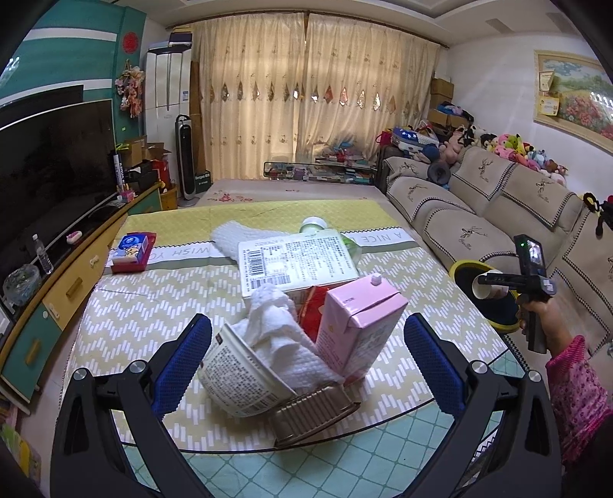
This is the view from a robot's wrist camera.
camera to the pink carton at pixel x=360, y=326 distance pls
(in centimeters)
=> I'd estimate 14.1 centimeters.
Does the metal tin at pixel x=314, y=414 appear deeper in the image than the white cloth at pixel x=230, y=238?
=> no
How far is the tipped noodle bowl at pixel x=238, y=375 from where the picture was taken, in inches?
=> I'd estimate 5.9 inches.
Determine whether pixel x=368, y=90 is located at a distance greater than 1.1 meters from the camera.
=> yes
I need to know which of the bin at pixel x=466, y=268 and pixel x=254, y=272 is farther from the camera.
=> The bin at pixel x=466, y=268 is more distant.
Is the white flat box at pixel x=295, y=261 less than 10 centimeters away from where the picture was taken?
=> no
